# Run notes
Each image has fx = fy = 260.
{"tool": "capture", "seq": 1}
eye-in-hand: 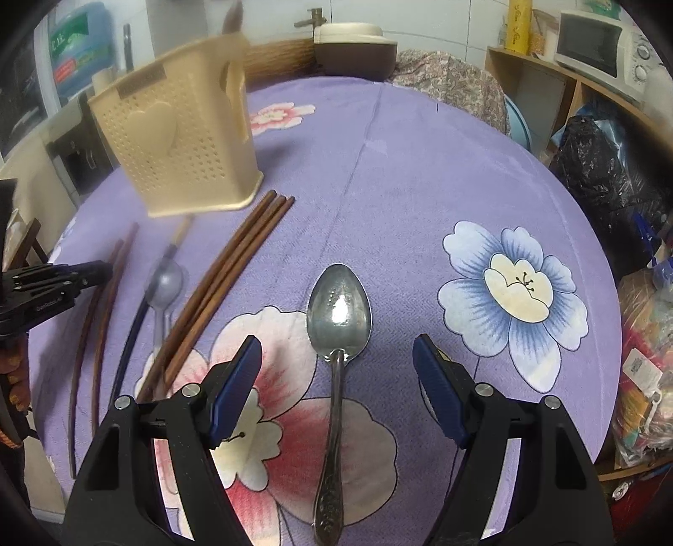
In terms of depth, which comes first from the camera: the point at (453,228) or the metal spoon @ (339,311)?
The metal spoon @ (339,311)

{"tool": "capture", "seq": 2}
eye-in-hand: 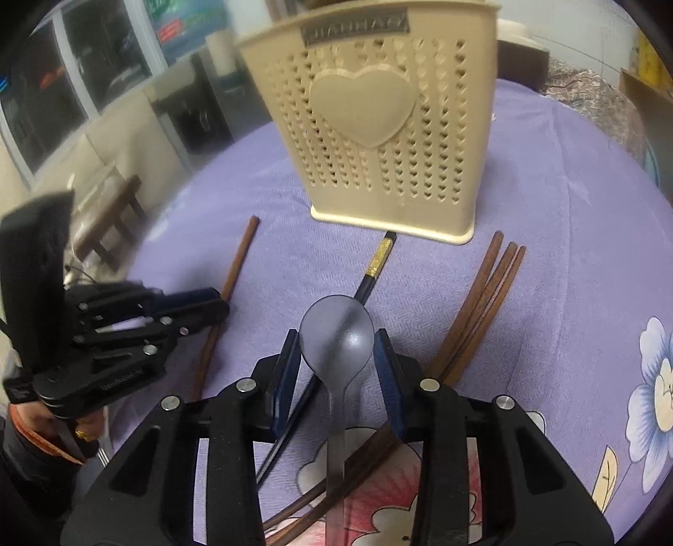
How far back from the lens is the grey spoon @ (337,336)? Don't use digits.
Twelve centimetres

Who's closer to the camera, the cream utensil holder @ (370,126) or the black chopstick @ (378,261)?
The cream utensil holder

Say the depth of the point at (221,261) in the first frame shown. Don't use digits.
Eighteen centimetres

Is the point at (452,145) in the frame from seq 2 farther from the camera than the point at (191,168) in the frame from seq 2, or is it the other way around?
The point at (191,168) in the frame from seq 2

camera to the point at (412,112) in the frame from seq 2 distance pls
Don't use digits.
Eleven centimetres

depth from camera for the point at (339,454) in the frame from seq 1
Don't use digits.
Eleven centimetres

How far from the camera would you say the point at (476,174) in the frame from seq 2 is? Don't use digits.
Twelve centimetres

